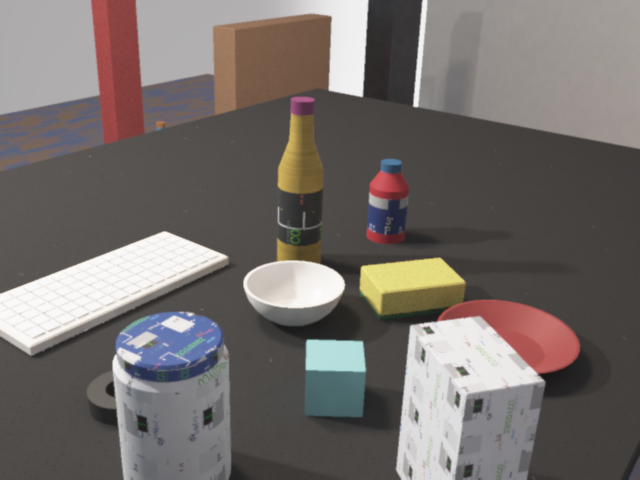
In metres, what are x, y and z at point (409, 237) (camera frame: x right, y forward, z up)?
(0.137, 1.104, 0.004)

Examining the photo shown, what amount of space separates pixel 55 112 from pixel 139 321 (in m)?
5.132

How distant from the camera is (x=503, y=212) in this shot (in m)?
1.214

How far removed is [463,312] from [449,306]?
0.034 m

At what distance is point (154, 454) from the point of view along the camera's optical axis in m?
0.554

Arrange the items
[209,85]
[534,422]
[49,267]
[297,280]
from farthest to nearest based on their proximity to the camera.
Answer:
[209,85] > [49,267] > [297,280] > [534,422]

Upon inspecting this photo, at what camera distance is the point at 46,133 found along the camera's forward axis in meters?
4.782

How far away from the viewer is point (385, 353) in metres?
0.805

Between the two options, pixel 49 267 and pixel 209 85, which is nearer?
pixel 49 267

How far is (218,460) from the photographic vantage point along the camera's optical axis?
22.93 inches

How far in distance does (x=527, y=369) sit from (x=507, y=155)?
3.478 ft

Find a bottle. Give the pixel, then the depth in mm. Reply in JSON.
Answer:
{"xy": [388, 204], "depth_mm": 1053}

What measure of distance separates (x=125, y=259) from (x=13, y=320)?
18.8cm

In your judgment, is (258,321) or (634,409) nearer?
(634,409)

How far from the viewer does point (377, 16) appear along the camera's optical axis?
3.666 m

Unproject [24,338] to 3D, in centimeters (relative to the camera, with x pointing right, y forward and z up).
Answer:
(-32.1, 78.3, -10.7)

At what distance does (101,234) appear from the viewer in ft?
3.528

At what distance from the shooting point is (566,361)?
0.764 metres
